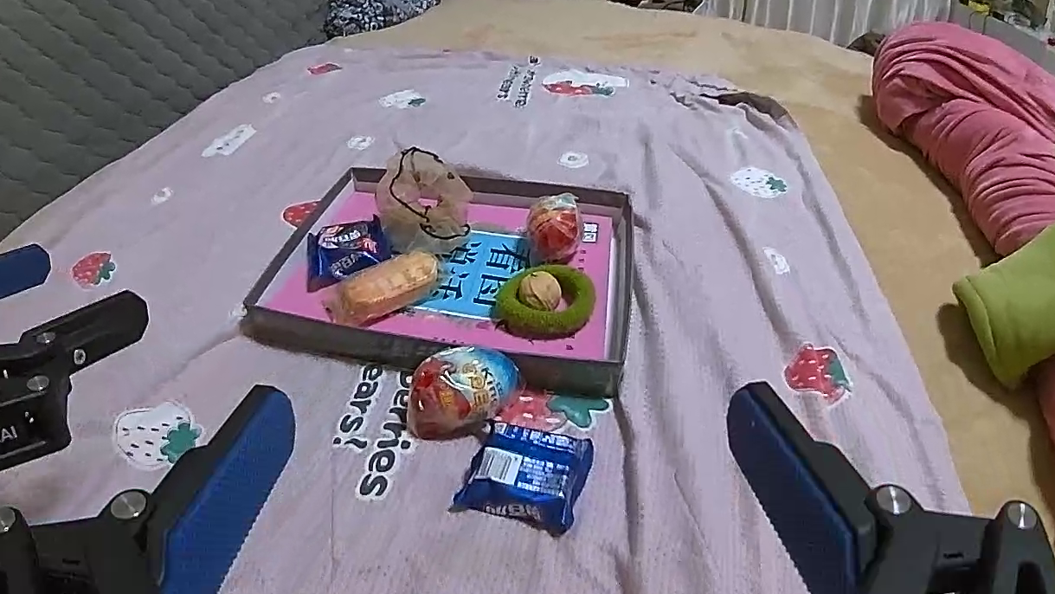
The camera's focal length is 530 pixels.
1. Treating the picture as a map oriented with north at the top, which is further south: the blue packet at x=344, y=252 or the egg-shaped foil treat?
the egg-shaped foil treat
2. Which side edge of the frame is the blue packet at x=344, y=252 closest to: right or left?
left
3. Sorting detections by x descending, would the blue packet at x=344, y=252 come after or before an object sitting exactly at the image centre?
after
